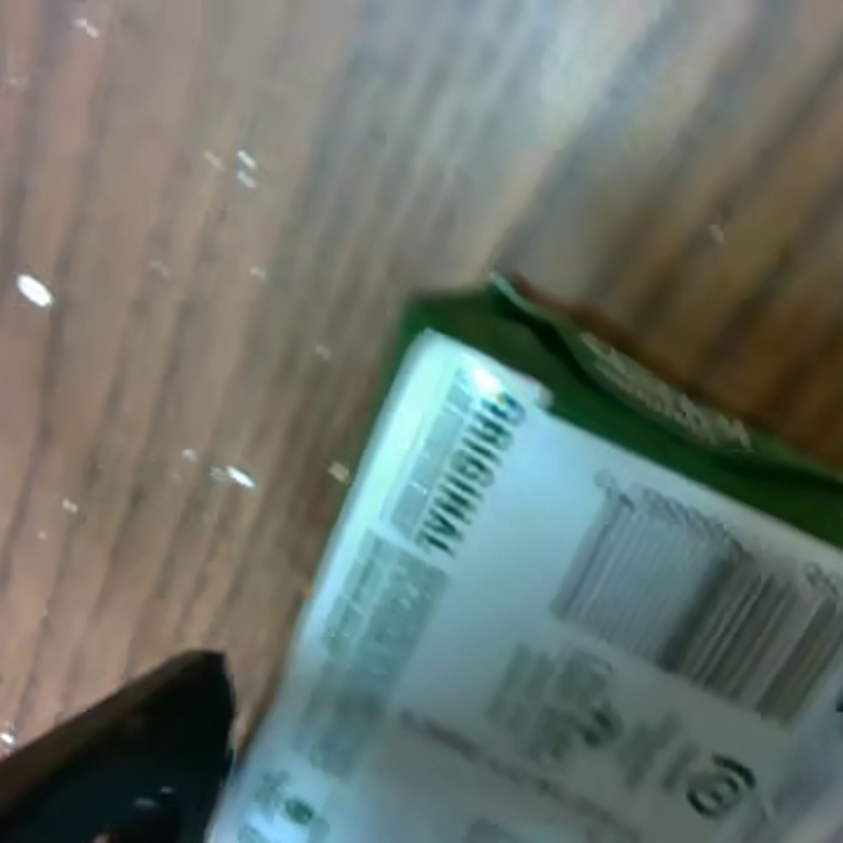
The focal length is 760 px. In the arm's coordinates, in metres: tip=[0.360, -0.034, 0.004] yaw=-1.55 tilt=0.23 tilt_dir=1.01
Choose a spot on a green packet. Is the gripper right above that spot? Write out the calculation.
Green packet: at (617, 593)
Going straight down, the gripper lands at: (527, 697)
Gap right in the picture ≈ 0.012 m
Gap up in the picture ≈ 0.026 m
Picture right, in the arm's axes = (cos(yaw), sin(yaw)) = (cos(-1.55), sin(-1.55)) = (0.021, -1.000)
Picture up, in the arm's axes = (-sin(yaw), cos(yaw)) = (1.000, 0.021)
Move = gap right * picture right + gap up * picture up = 0.012 * (0.021, -1.000) + 0.026 * (1.000, 0.021) = (0.026, -0.011) m
New position = tip + move = (0.360, -0.034) + (0.026, -0.011) = (0.386, -0.045) m
Distance to move = sqrt(0.026^2 + (-0.011)^2) = 0.028 m
Lined up (within 0.02 m)? 0.028 >= 0.02, so no
